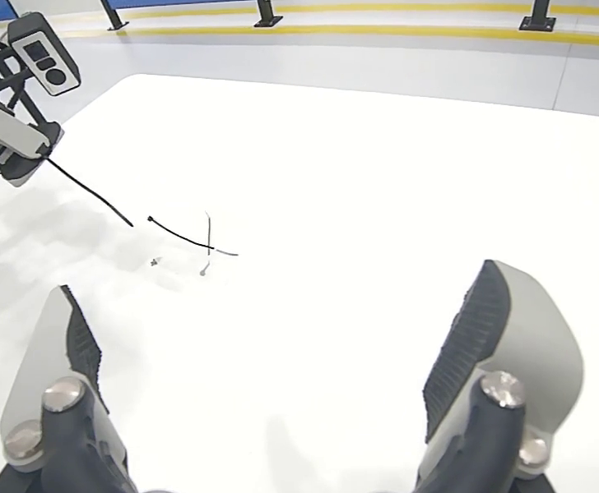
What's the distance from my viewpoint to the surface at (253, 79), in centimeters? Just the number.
184

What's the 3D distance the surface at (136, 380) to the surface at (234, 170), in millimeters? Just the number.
261

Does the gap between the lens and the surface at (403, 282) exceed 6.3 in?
Yes.

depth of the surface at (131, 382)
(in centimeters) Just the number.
32

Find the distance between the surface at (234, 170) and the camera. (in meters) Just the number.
0.48

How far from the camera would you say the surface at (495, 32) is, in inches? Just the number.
65

